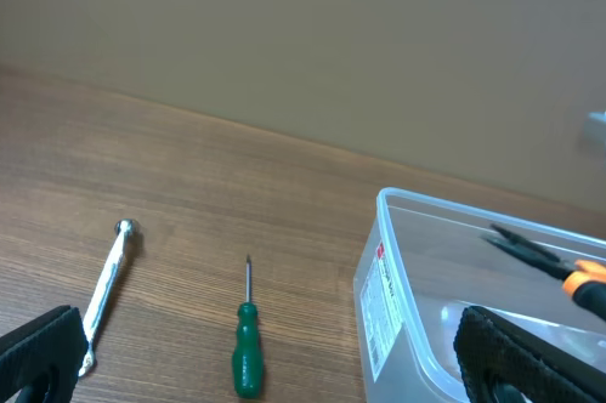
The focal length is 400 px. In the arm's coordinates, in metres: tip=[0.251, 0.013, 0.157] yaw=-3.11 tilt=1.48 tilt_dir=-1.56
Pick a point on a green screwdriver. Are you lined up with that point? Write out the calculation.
Green screwdriver: at (247, 345)
Where the gripper would land if lowered straight down: below the picture
Offset right in the picture ≈ 0.019 m
Offset up in the picture ≈ 0.109 m
Picture right, in the arm's axes = (cos(yaw), sin(yaw)) = (cos(-3.11), sin(-3.11)) = (-1.000, -0.032)
Picture up, in the arm's axes = (-sin(yaw), cos(yaw)) = (0.032, -1.000)
Move = offset right × picture right + offset up × picture up = 0.019 × (-1.000, -0.032) + 0.109 × (0.032, -1.000) = (-0.016, -0.110) m
New position = tip + move = (0.251, 0.013) + (-0.016, -0.110) = (0.235, -0.097) m
Distance to move = √((-0.016)² + (-0.110)²) = 0.111 m
Lined up (within 0.02 m)? 0.111 ≥ 0.02, so no
